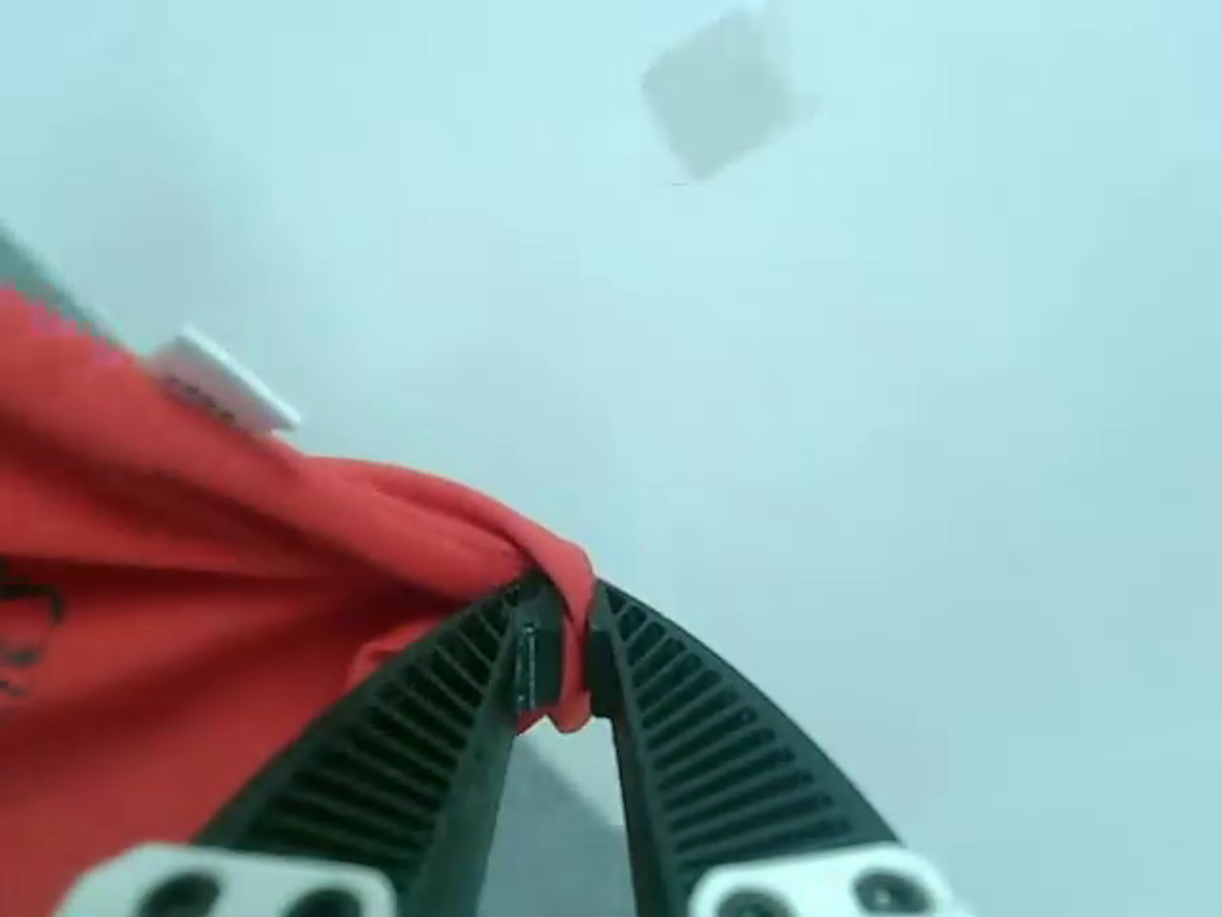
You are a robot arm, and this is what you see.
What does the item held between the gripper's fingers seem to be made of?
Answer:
It seems to be made of soft fabric.
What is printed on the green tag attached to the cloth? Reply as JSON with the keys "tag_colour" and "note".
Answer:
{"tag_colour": "white", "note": "The tag is white, not green, and the print on it is too blurred to read."}
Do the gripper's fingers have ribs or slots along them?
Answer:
Yes, both fingers have a row of ribs with slots between them.
How wide do my fingers need to spread to hold the blurred pale square seen at <728, 86>? Tell me briefly.
Answer:
Somewhere near 6.4 centimeters.
Work out how far the blurred pale square seen at <728, 86> is from the camera's viewpoint. Tell me briefly.
Answer:
About 42.3 centimeters from the camera.
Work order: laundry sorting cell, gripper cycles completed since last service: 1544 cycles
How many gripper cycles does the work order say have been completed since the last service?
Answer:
The work order says 1544 cycles have been completed since the last service.
